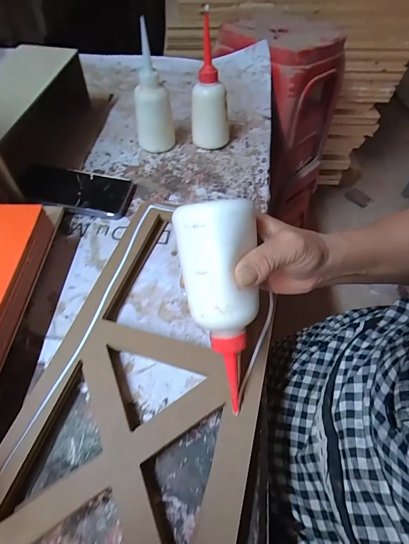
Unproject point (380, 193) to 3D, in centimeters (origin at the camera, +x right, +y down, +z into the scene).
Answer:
(90.6, -40.6, 157.8)

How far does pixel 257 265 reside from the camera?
8.56 inches

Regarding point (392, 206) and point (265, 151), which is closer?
point (265, 151)

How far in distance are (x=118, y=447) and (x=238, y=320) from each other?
0.462ft

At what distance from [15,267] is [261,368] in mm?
274

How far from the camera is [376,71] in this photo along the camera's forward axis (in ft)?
3.452

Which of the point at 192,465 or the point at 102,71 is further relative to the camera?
the point at 102,71

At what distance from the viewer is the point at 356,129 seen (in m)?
1.224

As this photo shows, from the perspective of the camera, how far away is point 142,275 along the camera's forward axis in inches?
14.76

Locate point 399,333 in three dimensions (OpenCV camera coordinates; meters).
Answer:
(0.195, 0.062, 0.306)

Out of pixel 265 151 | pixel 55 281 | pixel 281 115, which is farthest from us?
pixel 281 115

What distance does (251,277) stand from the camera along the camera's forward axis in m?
0.212

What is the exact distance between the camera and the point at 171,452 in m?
0.259

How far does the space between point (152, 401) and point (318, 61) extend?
80.0 cm

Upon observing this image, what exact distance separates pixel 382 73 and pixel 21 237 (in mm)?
1271

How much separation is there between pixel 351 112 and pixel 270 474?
126.1 centimetres

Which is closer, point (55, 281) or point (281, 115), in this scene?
point (55, 281)

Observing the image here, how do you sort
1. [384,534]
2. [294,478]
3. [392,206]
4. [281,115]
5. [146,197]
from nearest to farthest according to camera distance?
[384,534]
[294,478]
[146,197]
[281,115]
[392,206]

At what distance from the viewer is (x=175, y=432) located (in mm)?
251

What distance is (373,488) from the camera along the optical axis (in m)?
0.240

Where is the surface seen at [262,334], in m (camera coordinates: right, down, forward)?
(0.057, 0.061, 0.298)

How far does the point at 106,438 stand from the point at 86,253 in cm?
22.9

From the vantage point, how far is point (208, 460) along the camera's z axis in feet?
0.838
